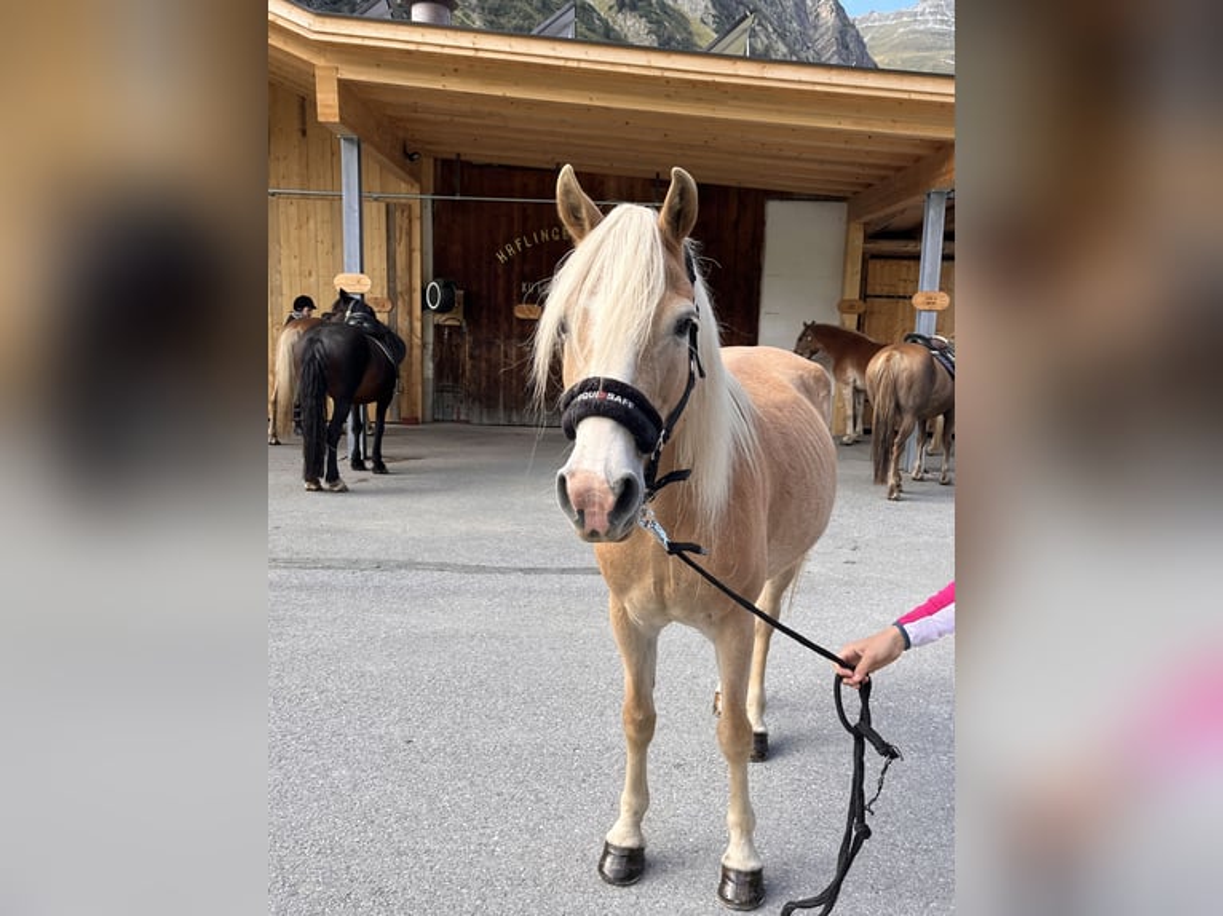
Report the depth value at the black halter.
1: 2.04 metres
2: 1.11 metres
1
